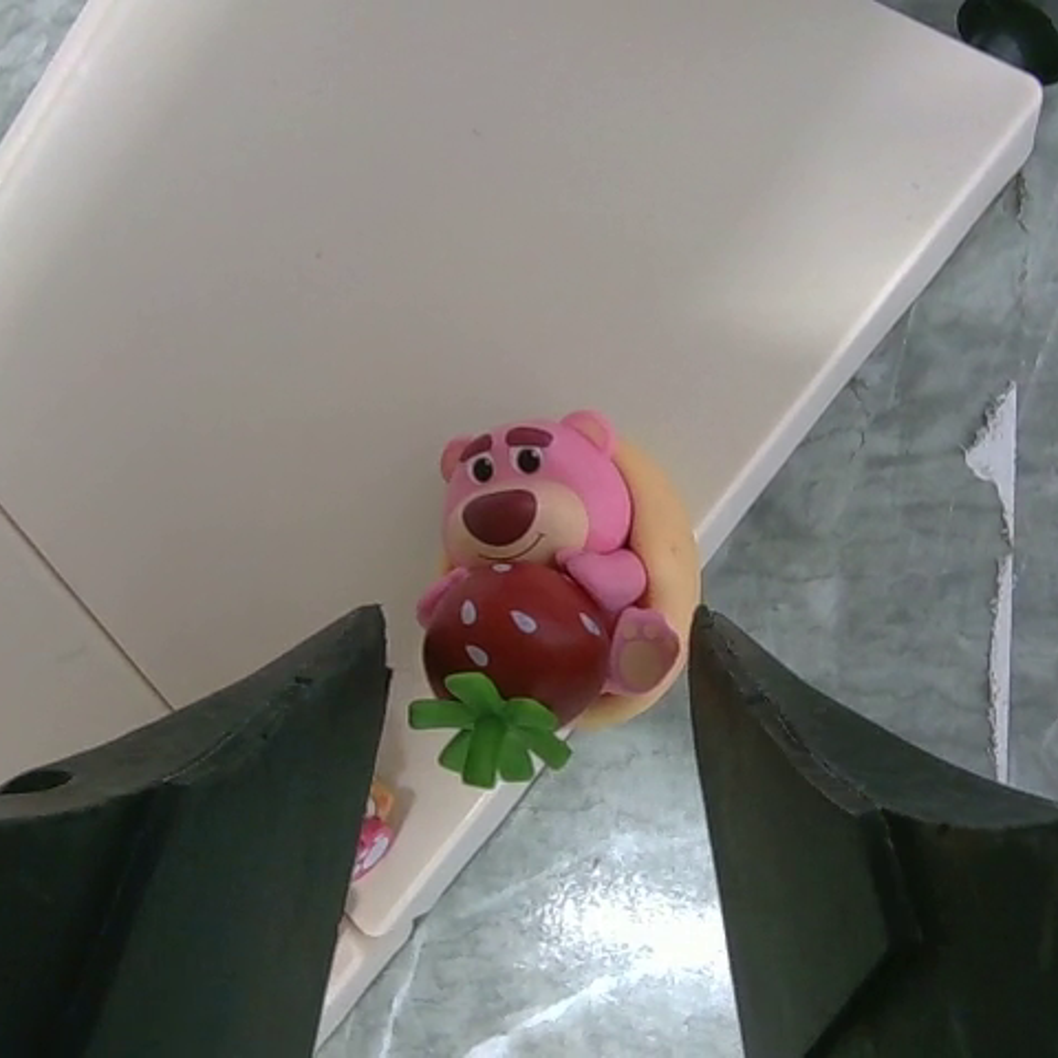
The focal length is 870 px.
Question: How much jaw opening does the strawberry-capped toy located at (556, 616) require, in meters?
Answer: 0.046 meters.

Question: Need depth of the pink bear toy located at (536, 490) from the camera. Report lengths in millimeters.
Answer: 146 millimeters.

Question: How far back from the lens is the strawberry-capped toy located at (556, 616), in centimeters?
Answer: 13.6 centimeters.

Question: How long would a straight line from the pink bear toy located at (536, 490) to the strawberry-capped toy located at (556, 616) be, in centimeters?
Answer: 2.3 centimeters.

